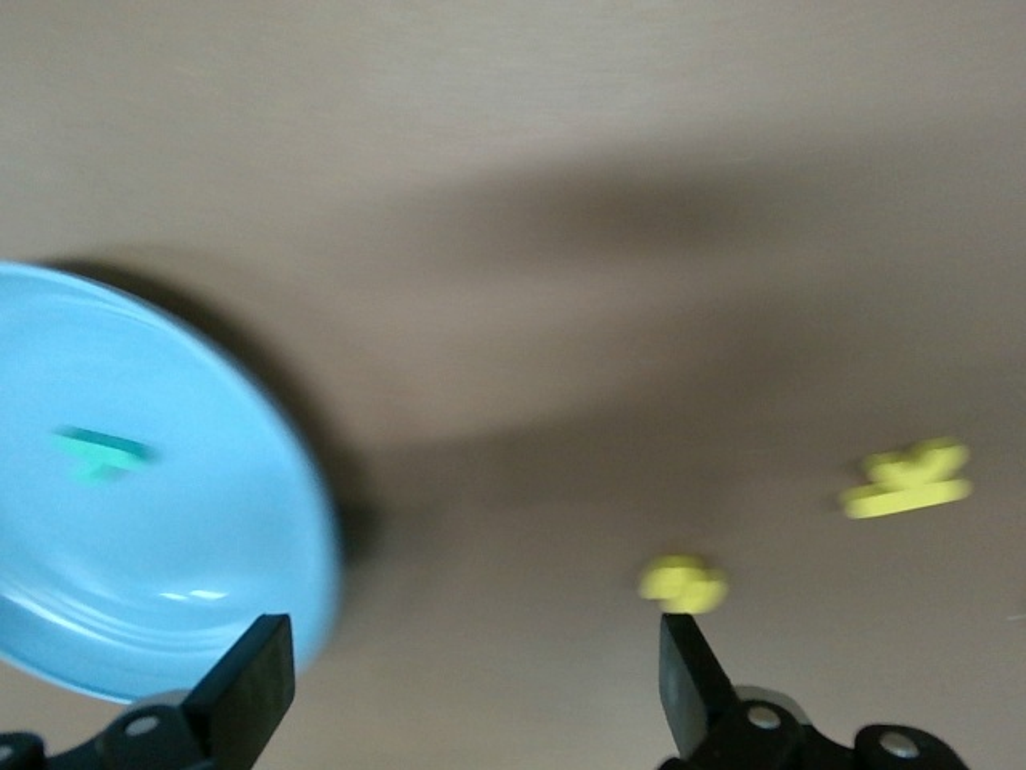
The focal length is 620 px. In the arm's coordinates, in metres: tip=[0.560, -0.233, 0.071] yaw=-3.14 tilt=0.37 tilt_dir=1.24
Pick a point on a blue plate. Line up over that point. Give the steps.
Blue plate: pixel (165, 506)
Spot straight below the gripper: (515, 469)
Error right in the image ≈ -0.144 m
Error up in the image ≈ -0.021 m
Image right, in the arm's axes = (cos(yaw), sin(yaw)) = (cos(-3.14), sin(-3.14)) = (-1.000, -0.002)
Image up, in the arm's axes = (-sin(yaw), cos(yaw)) = (0.002, -1.000)
Move = error right · image right + error up · image up = -0.144 · (-1.000, -0.002) + (-0.021) · (0.002, -1.000) = (0.144, 0.021) m
Target = tip + move = (0.560, -0.233) + (0.144, 0.021) = (0.704, -0.212) m
Length of the move = √(0.144² + 0.021²) = 0.146 m
Lined up already (within 0.02 m)? 0.146 ≥ 0.02, so no
